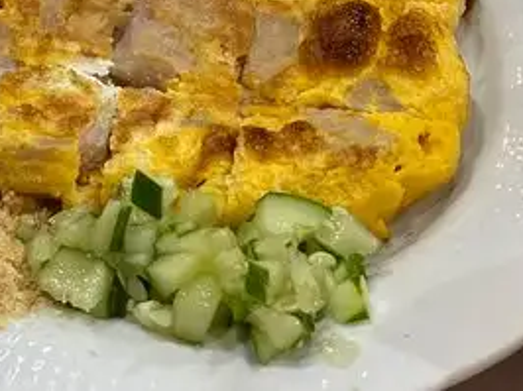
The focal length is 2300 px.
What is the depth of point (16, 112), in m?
0.533
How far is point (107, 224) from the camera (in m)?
0.514
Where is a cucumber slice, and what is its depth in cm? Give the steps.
Location: (83, 283)
Opposite edges: (46, 264), (124, 305)
Size in pixels = √((124 − 46)² + (305 − 264)²) = 88 px
Real size ≈ 2.0 cm
Depth = focal length × real size / size in pixels = 2300 × 2.0 / 88 = 52.3 cm
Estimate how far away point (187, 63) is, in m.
0.548
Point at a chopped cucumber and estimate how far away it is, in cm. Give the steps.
Location: (207, 264)
Opposite edges: (26, 248), (364, 276)
Size in pixels = √((364 − 26)² + (276 − 248)²) = 339 px
Real size ≈ 7.5 cm
Depth = focal length × real size / size in pixels = 2300 × 7.5 / 339 = 50.9 cm
